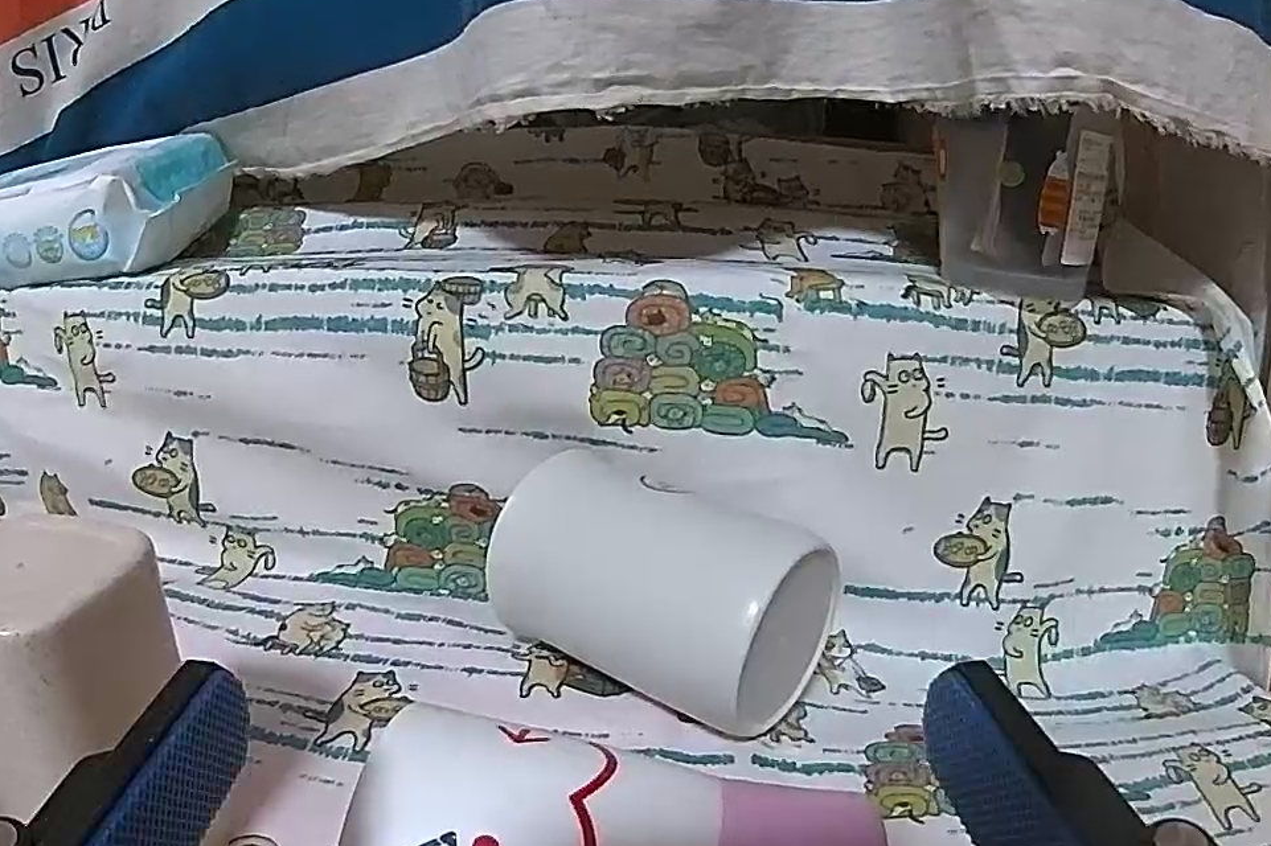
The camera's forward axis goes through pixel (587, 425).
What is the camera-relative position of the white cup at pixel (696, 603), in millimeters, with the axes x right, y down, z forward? 35, 57, 262
